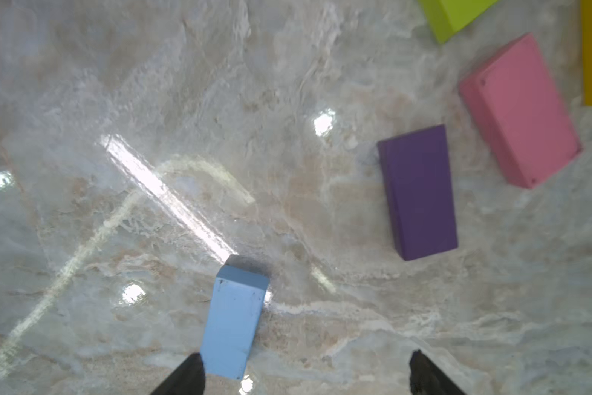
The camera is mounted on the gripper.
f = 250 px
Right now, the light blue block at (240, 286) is 6.4 cm from the gripper tips.
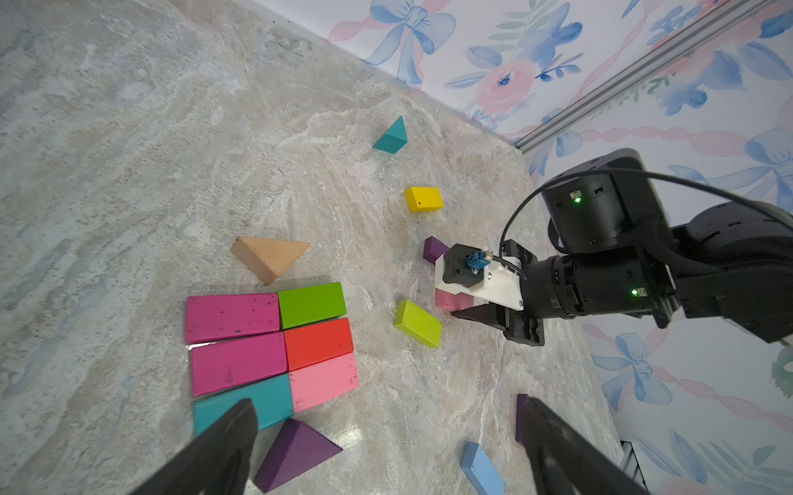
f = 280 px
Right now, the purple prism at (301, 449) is 13.7 cm from the gripper tips.
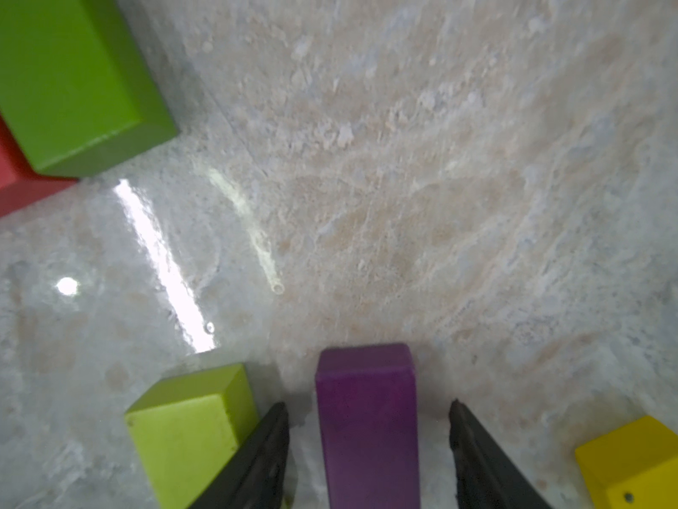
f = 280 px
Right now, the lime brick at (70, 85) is 11.4 cm from the gripper tips.
